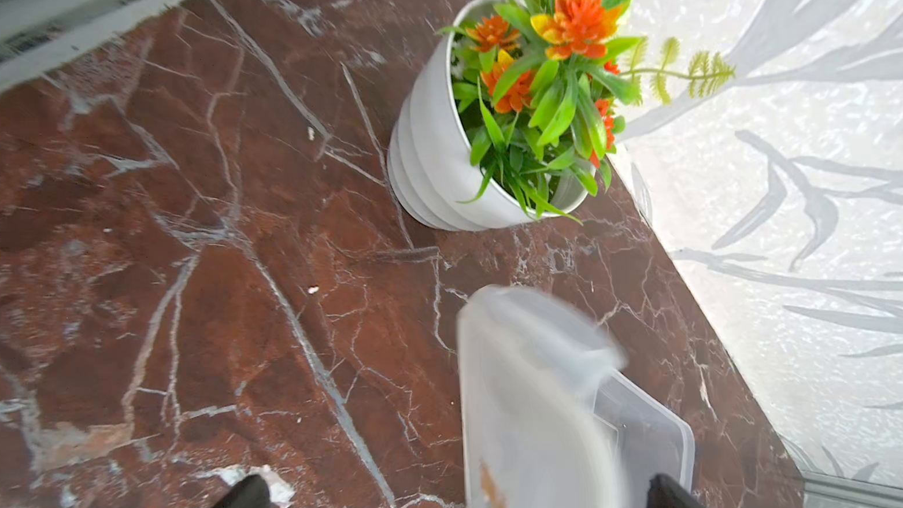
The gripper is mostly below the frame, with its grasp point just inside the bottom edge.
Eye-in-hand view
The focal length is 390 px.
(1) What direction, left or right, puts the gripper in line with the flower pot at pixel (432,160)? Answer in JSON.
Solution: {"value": "left"}
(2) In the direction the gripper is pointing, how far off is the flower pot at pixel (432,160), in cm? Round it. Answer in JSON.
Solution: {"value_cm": 18}
